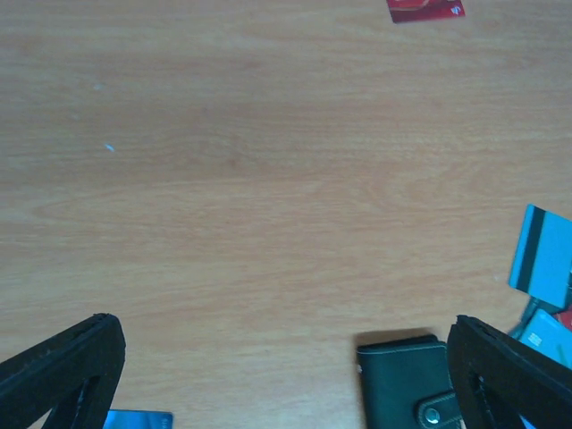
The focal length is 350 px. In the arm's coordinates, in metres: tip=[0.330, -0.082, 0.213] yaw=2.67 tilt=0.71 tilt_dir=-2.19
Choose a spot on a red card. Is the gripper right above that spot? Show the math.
Red card: pixel (404, 15)
Spot straight below the gripper: (257, 312)
Error right in the picture ≈ 0.147 m
Error up in the picture ≈ 0.305 m
Picture right, in the arm's axes = (cos(yaw), sin(yaw)) = (cos(2.67), sin(2.67)) = (-0.891, 0.454)
Picture up, in the arm's axes = (-sin(yaw), cos(yaw)) = (-0.454, -0.891)
Move = error right × picture right + error up × picture up = 0.147 × (-0.891, 0.454) + 0.305 × (-0.454, -0.891) = (-0.269, -0.205) m
Goal = tip + move = (0.330, -0.082) + (-0.269, -0.205) = (0.061, -0.287) m
Distance to move = √((-0.269)² + (-0.205)²) = 0.338 m
Lined up (within 0.02 m)? 0.338 ≥ 0.02, so no
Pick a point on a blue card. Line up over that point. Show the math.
Blue card: pixel (541, 274)
Spot straight below the gripper: (257, 312)
Error right in the picture ≈ 0.263 m
Error up in the picture ≈ 0.035 m
Picture right, in the arm's axes = (cos(yaw), sin(yaw)) = (cos(2.67), sin(2.67)) = (-0.891, 0.454)
Picture up, in the arm's axes = (-sin(yaw), cos(yaw)) = (-0.454, -0.891)
Move = error right × picture right + error up × picture up = 0.263 × (-0.891, 0.454) + 0.035 × (-0.454, -0.891) = (-0.250, 0.088) m
Goal = tip + move = (0.330, -0.082) + (-0.250, 0.088) = (0.080, 0.006) m
Distance to move = √((-0.250)² + 0.088²) = 0.265 m
Lined up before moving (within 0.02 m)? 0.265 ≥ 0.02, so no
